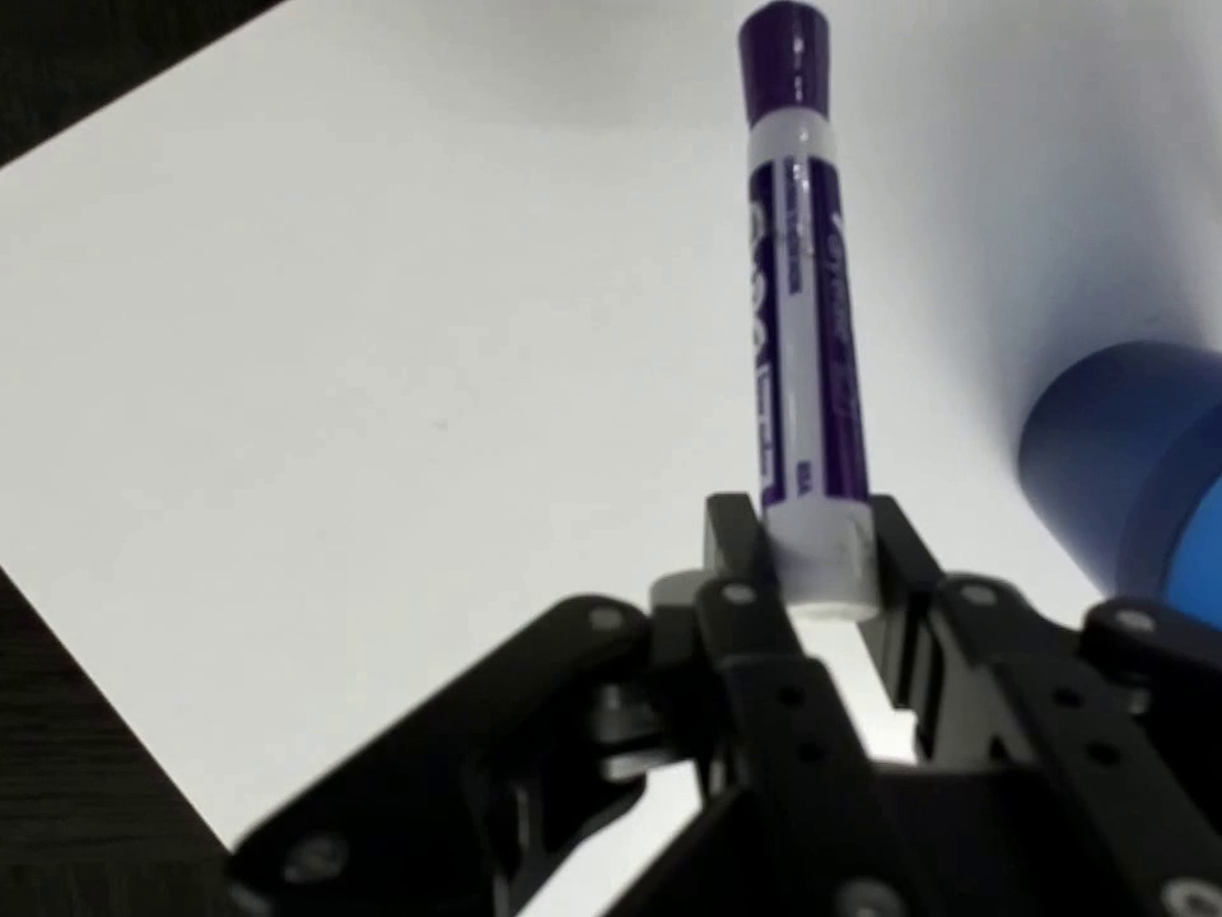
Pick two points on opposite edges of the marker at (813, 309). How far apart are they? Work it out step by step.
True size ≈ 1.8 cm
Endpoints: (753, 315), (851, 306)
Size in pixels = √((851 − 753)² + (315 − 306)²) = 98 px
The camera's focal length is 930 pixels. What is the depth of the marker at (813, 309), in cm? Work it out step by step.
Distance = focal length × true size / size in pixels = 930 × 1.8 / 98 = 17.1 cm
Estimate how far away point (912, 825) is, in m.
0.084
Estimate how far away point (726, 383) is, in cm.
24.6
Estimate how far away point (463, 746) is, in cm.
9.5
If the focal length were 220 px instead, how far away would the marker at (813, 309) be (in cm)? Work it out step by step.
Distance = focal length × true size / size in pixels = 220 × 1.8 / 98 = 4.0 cm
